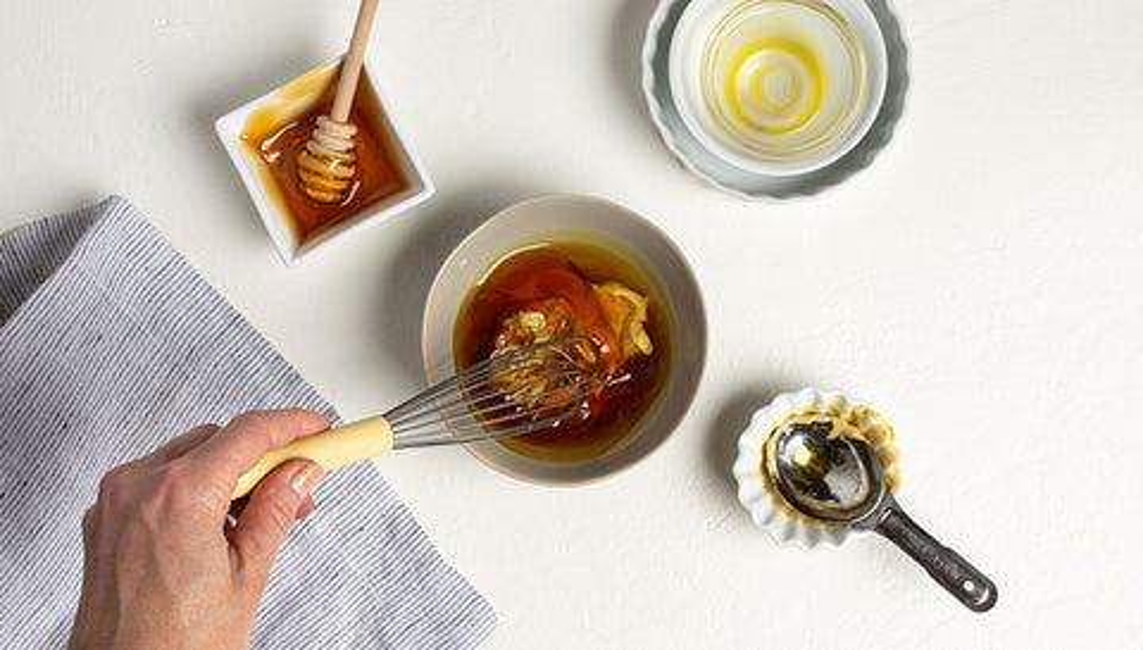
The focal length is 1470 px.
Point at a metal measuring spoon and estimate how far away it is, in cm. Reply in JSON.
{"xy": [863, 503], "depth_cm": 63.5}
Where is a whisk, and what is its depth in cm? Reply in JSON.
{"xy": [456, 408], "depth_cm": 62.4}
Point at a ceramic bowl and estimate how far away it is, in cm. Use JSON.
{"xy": [629, 251], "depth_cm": 62.9}
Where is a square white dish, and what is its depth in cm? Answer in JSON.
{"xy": [260, 177], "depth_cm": 61.8}
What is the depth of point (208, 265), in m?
0.640
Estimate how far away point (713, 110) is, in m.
0.650
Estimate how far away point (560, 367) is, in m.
0.626
